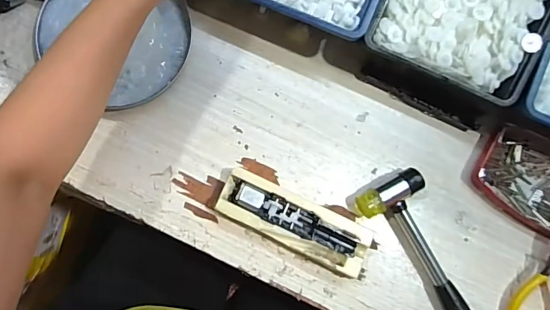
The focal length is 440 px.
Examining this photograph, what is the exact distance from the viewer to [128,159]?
1.298 feet

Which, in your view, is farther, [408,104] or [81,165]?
[408,104]

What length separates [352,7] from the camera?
396 millimetres

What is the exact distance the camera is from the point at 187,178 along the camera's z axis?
406 mm

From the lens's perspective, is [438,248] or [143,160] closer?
[143,160]

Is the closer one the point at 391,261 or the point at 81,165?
the point at 81,165

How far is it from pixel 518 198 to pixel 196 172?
305 mm

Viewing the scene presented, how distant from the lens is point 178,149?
1.331 feet

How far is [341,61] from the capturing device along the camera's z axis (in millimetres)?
444

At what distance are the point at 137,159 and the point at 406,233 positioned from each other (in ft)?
0.84

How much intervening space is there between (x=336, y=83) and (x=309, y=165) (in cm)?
8.6

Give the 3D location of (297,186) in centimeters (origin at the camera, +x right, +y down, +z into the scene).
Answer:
(1.9, 2.9, 42.4)

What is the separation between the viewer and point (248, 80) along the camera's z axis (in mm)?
426

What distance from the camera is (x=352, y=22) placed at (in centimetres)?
39.2

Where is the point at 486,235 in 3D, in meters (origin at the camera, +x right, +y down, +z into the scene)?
(0.193, 0.074, 0.451)

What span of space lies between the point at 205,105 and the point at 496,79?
0.26 meters

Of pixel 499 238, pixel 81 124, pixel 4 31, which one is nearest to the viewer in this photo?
pixel 81 124

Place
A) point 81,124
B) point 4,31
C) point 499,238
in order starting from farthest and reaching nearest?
point 499,238 → point 4,31 → point 81,124

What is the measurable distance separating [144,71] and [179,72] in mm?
34

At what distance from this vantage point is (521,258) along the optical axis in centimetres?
45.0

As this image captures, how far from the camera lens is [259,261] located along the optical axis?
16.17 inches

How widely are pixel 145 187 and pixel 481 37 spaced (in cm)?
32.7

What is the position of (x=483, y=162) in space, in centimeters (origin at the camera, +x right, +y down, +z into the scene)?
(19.2, 0.6, 45.0)
